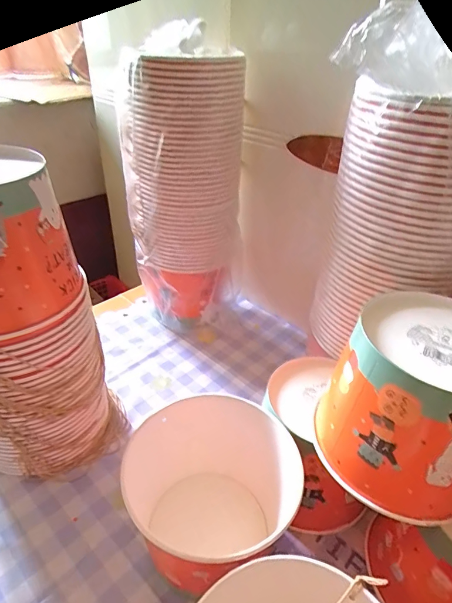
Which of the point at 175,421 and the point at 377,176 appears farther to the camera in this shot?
the point at 175,421

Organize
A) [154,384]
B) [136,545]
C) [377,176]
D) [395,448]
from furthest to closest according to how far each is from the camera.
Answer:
[154,384] → [136,545] → [377,176] → [395,448]

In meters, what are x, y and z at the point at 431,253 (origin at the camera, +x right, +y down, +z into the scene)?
(0.199, -0.047, 0.381)

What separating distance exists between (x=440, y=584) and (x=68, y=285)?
0.434 meters

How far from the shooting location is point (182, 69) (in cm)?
46.6

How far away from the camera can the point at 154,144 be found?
55.1cm

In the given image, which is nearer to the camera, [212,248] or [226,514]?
[226,514]

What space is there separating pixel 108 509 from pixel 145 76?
540mm

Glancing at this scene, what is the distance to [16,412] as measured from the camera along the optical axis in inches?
16.51

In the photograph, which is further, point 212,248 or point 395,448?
point 212,248

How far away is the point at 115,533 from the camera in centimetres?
43.4

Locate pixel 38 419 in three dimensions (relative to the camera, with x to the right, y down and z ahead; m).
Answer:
(-0.206, 0.130, 0.434)

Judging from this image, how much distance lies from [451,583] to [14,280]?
1.487 feet

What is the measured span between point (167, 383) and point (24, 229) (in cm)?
35.8

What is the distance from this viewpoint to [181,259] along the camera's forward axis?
2.154 feet

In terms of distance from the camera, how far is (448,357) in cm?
31.6

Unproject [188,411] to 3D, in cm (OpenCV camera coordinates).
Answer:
(-4.0, 11.9, 42.8)

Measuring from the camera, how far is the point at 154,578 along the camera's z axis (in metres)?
0.403

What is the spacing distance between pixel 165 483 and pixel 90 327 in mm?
201

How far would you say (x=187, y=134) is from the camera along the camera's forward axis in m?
0.543

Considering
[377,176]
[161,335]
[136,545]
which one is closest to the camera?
[377,176]

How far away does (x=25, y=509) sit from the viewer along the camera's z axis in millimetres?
448

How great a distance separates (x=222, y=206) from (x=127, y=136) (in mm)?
175
